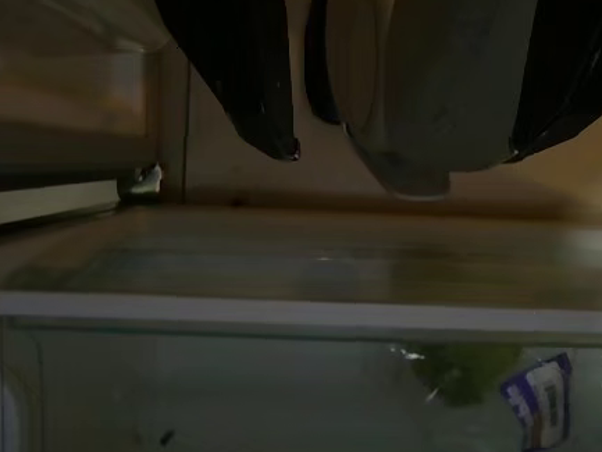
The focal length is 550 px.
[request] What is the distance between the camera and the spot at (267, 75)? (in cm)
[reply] 8.7 cm.
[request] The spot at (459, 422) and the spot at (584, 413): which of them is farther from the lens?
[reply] The spot at (459, 422).
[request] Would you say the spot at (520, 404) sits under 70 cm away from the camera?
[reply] Yes.
